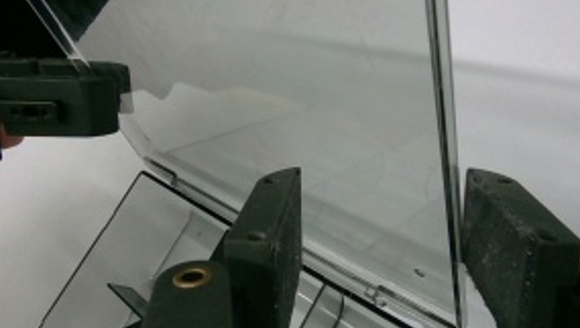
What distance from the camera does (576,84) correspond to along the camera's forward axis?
18.0cm

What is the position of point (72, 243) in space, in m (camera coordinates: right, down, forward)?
(-0.150, 0.056, 0.326)

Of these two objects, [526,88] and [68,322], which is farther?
[68,322]

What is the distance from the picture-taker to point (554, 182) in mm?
167

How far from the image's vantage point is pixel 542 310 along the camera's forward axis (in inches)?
2.55

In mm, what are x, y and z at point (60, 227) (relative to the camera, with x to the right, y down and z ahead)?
(-166, 46, 343)

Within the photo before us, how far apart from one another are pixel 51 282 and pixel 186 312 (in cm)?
29.9

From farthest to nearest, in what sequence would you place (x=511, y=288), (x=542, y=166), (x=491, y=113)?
1. (x=491, y=113)
2. (x=542, y=166)
3. (x=511, y=288)

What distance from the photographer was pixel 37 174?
39.7 cm

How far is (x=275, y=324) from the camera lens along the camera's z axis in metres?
0.073

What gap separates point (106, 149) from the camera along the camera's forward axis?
1.173 ft

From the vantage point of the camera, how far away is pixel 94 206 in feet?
1.089

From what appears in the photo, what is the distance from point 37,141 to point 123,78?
26.2cm

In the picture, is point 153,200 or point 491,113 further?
point 153,200

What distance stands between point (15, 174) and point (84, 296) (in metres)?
0.233

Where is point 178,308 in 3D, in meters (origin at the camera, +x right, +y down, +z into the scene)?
(-0.016, 0.020, 0.064)

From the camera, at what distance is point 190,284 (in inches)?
2.78

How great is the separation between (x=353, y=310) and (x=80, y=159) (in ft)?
0.890

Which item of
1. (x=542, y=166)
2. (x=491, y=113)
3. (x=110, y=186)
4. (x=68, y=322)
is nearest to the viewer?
(x=542, y=166)

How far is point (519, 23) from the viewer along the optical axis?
0.209 m

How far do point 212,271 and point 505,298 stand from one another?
1.98 inches

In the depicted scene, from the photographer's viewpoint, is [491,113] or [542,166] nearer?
[542,166]

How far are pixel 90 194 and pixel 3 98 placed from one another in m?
0.168
